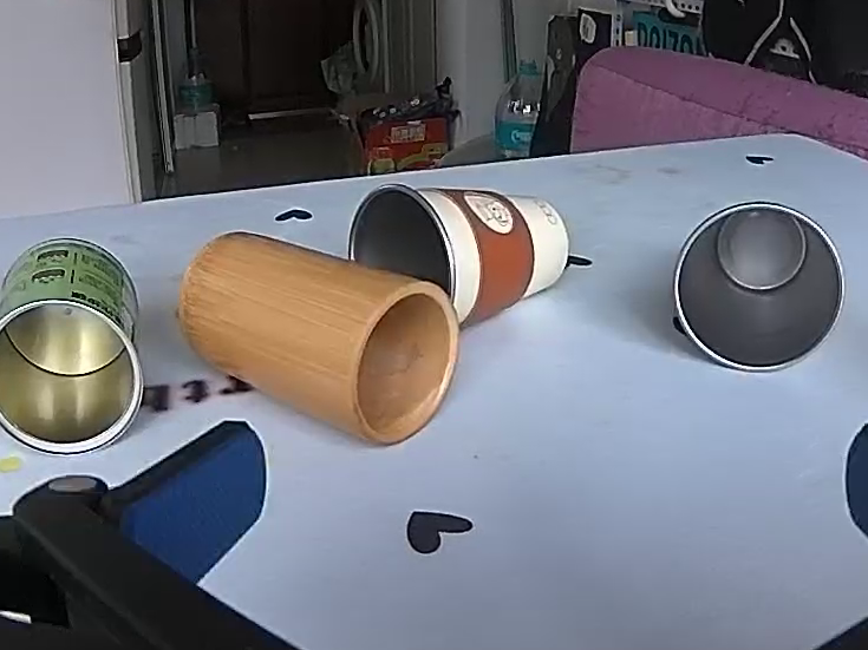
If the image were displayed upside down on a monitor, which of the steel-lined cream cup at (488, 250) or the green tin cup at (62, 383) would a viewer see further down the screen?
the steel-lined cream cup
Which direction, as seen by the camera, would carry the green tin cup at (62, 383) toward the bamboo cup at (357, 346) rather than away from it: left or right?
right
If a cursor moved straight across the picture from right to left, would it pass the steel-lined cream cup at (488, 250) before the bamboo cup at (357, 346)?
yes
